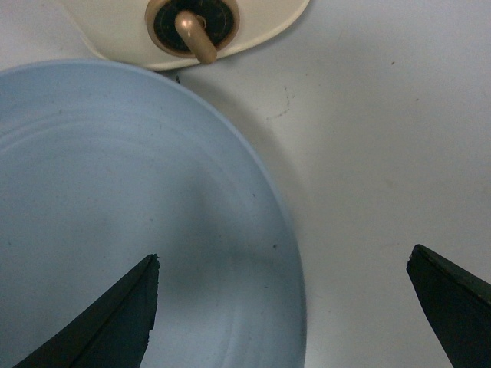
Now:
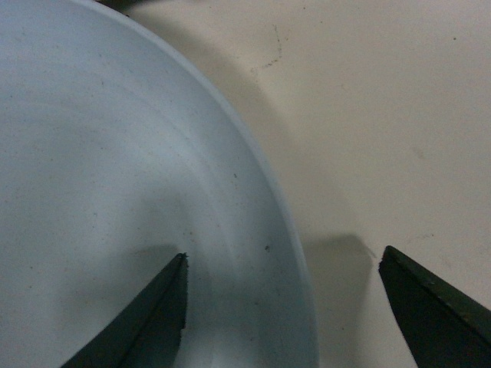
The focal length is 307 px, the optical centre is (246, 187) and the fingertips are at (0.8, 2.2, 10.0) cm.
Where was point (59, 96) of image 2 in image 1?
[128, 134]
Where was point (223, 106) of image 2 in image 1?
[248, 150]
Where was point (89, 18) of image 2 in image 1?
[154, 83]
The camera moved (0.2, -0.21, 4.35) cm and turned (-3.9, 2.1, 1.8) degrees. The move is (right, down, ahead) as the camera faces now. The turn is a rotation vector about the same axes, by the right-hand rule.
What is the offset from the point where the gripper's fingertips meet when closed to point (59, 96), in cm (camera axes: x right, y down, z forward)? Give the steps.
Match in image 1: (128, 134)
Lens distortion: small
Corrected for the turn = (128, 134) rotated by (3.9, -2.1, -1.8) degrees = (111, 115)
Shift in x = 111 - 59 = 52 px
Pixels from centre = 111 - 246 = -135 px
Depth = (focal length · move right - pixels from centre · move ahead) / shift = (307 · 0.2 - (-135) · 4.35) / 52 = (61.4 - (-587.25)) / 52 = 648.65 / 52 = 12.5 cm
Right of the camera = (x - centre x) · depth / focal length = (59 - 246) · 12.5 / 307 = -7.6 cm
Down from the camera = (y - centre y) · depth / focal length = (96 - 187) · 12.5 / 307 = -3.7 cm
From the fingertips = (right, down, depth) - fingertips = (-7.6, -3.7, 12.5) - (0.8, 2.2, 10.0) = (-8.4, -5.9, 2.5) cm
Between the fingers? no
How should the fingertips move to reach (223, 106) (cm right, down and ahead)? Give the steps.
Match in image 1: (248, 150)
Lens distortion: small
Corrected for the turn = (248, 150) rotated by (3.9, -2.1, -1.8) degrees = (235, 129)
Shift in y = 129 - 106 = 23 px
Pixels from centre = 129 - 187 = -58 px
Depth = (focal length · move down - pixels from centre · move ahead) / shift = (307 · (-0.21) - (-58) · 4.35) / 23 = (-64.47 - (-252.3)) / 23 = 187.83 / 23 = 8.2 cm
Right of the camera = (x - centre x) · depth / focal length = (223 - 246) · 8.2 / 307 = -0.6 cm
Down from the camera = (y - centre y) · depth / focal length = (106 - 187) · 8.2 / 307 = -2.2 cm
From the fingertips = (right, down, depth) - fingertips = (-0.6, -2.2, 8.2) - (0.8, 2.2, 10.0) = (-1.4, -4.4, -1.8) cm
Between the fingers? no
